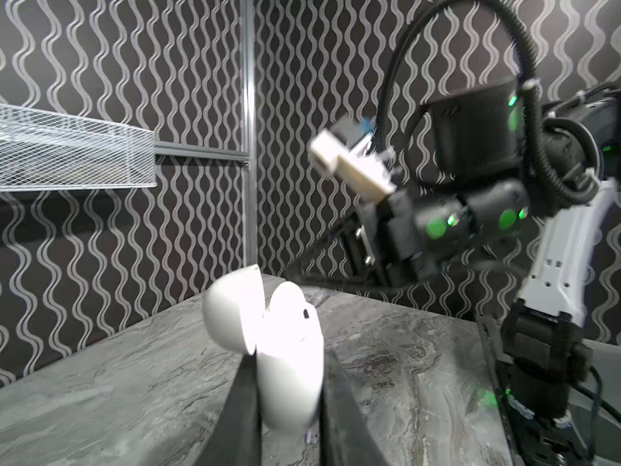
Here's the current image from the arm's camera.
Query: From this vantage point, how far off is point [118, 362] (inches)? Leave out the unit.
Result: 18.8
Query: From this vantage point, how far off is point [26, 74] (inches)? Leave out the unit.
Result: 16.3
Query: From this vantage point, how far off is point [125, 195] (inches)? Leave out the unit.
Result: 23.2
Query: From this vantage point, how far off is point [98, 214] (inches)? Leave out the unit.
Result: 21.4
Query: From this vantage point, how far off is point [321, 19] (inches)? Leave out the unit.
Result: 29.4
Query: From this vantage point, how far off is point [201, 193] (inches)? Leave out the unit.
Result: 31.1
